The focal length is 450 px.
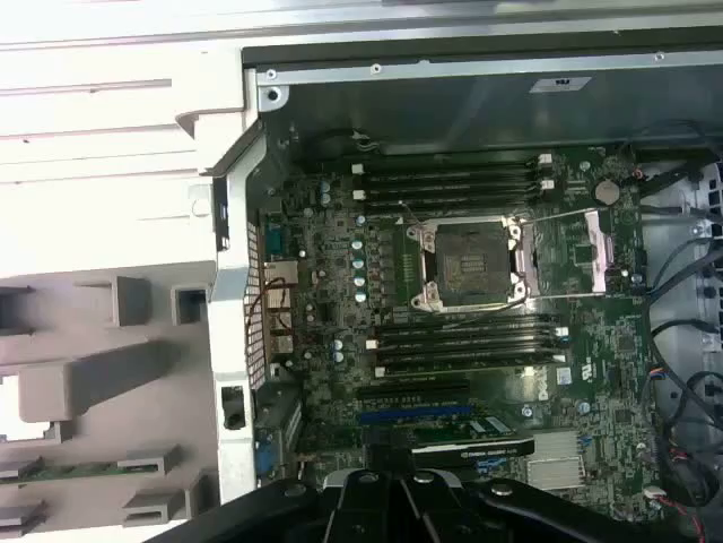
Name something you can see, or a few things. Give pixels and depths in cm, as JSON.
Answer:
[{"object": "black card", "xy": [475, 434], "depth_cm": 29.3}]

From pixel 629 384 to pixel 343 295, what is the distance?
0.243 meters

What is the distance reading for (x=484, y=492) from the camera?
0.356 ft

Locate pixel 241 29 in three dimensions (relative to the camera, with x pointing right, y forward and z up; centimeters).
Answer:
(-10.4, 38.2, 21.3)

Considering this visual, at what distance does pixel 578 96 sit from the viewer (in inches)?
10.68

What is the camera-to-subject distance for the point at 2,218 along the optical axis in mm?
372

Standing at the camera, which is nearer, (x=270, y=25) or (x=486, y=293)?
(x=486, y=293)

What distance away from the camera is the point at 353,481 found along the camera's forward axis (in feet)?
0.365

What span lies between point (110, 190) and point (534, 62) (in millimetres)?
339

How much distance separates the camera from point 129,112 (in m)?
0.378

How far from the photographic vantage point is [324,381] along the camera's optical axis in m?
0.355

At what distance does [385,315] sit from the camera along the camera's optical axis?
0.357 m

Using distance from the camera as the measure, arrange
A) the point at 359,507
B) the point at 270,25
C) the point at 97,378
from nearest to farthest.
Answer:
the point at 359,507, the point at 97,378, the point at 270,25

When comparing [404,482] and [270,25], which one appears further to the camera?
[270,25]

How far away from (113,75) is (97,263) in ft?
0.529

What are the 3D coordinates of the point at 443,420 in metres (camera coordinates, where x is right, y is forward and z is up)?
(0.061, 0.329, -0.105)

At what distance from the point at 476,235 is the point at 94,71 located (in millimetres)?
352

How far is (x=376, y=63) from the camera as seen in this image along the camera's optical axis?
0.696 feet
